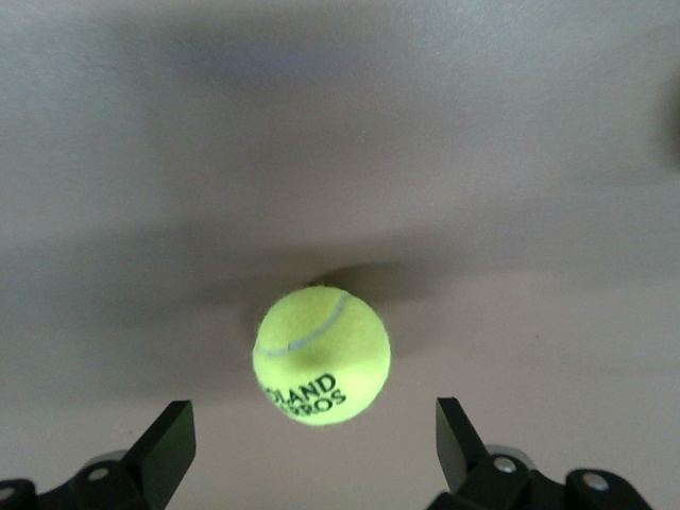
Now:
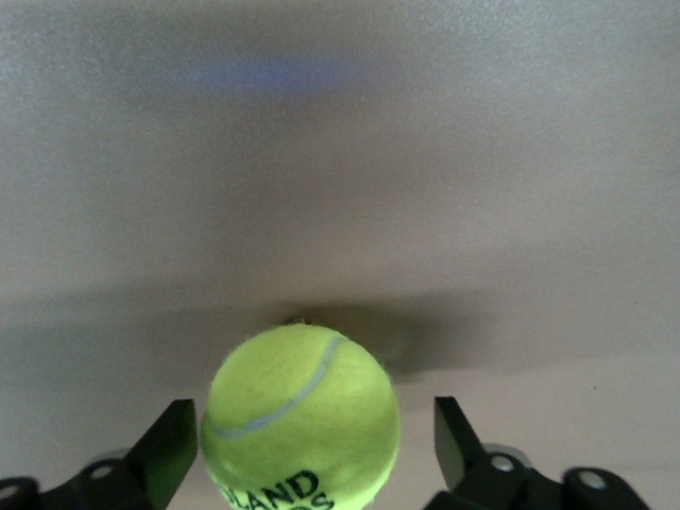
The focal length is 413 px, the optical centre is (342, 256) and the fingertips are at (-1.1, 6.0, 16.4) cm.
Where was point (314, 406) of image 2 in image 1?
[333, 334]
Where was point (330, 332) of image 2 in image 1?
[341, 291]
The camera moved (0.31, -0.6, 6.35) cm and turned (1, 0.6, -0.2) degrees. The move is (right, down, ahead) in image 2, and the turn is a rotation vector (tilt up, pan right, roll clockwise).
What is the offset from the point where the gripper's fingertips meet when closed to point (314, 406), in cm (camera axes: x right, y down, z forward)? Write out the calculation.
In image 1: (333, 334)
Lens distortion: small
Corrected for the turn = (333, 334) rotated by (-1, -0.6, 0.2) degrees = (328, 341)
Shift in y = 341 - 406 = -65 px
Pixels from centre = 341 - 256 = 85 px
Depth = (focal length * move down - pixels from centre * move ahead) / shift = (413 * (-0.6) - 85 * 6.35) / (-65) = (-247.8 - 539.75) / (-65) = -787.55 / (-65) = 12.1 cm
Right of the camera = (x - centre x) * depth / focal length = (314 - 342) * 12.1 / 413 = -0.8 cm
Down from the camera = (y - centre y) * depth / focal length = (406 - 256) * 12.1 / 413 = 4.4 cm
Offset = (right, down, depth) - fingertips = (-0.8, 4.4, 12.1) - (-1.1, 6.0, 16.4) = (0.3, -1.6, -4.3) cm
Would closing now pinch that exact spot? no
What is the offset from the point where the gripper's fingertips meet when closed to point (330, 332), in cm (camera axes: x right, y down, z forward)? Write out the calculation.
In image 1: (341, 291)
Lens distortion: small
Corrected for the turn = (341, 291) rotated by (-1, -0.6, 0.2) degrees = (337, 298)
Shift in y = 298 - 332 = -34 px
Pixels from centre = 298 - 256 = 42 px
Depth = (focal length * move down - pixels from centre * move ahead) / shift = (413 * (-0.6) - 42 * 6.35) / (-34) = (-247.8 - 266.7) / (-34) = -514.5 / (-34) = 15.1 cm
Right of the camera = (x - centre x) * depth / focal length = (330 - 342) * 15.1 / 413 = -0.4 cm
Down from the camera = (y - centre y) * depth / focal length = (332 - 256) * 15.1 / 413 = 2.8 cm
Offset = (right, down, depth) - fingertips = (-0.4, 2.8, 15.1) - (-1.1, 6.0, 16.4) = (0.7, -3.2, -1.3) cm
Would closing now pinch that exact spot? no
